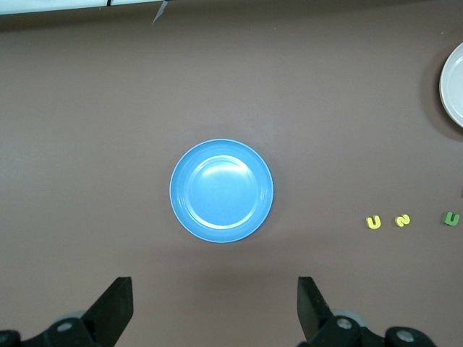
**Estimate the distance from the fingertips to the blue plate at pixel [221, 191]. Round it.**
39 cm

